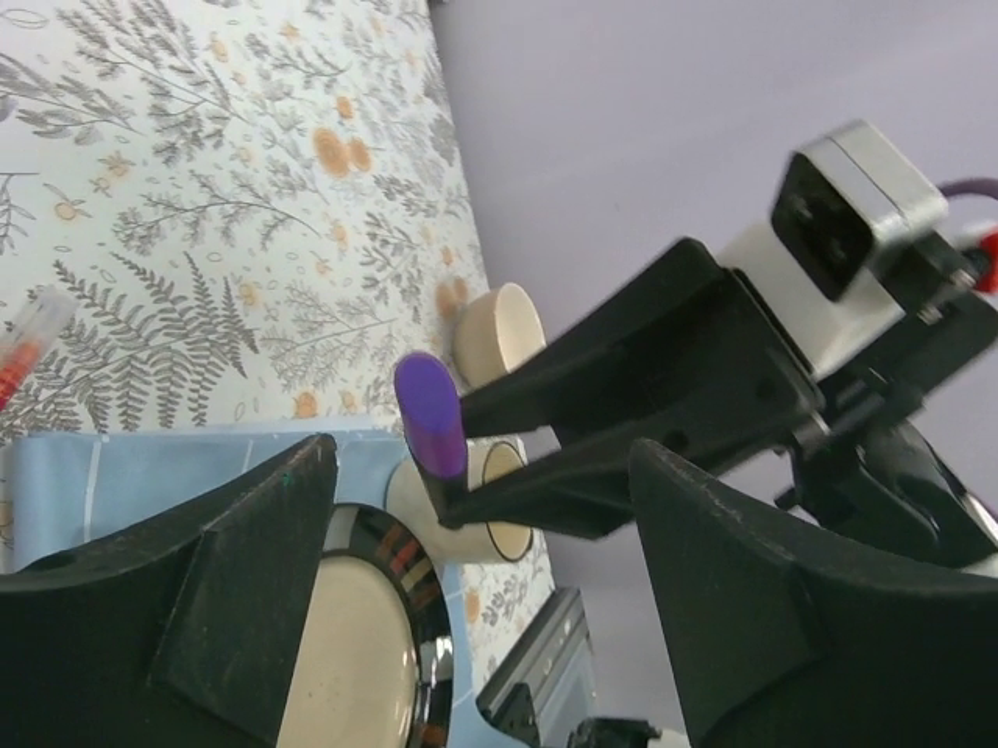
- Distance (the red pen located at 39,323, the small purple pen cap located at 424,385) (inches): 7.9
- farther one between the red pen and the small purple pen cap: red pen
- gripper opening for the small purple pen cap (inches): 0.6
